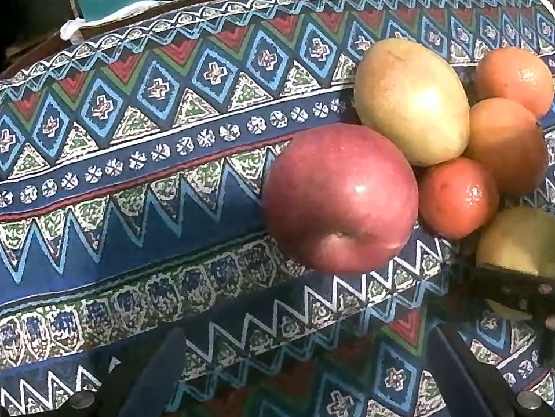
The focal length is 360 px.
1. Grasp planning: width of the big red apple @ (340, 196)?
0.067 metres or so.
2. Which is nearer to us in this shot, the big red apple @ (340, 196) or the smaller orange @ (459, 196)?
The big red apple is nearer the lens.
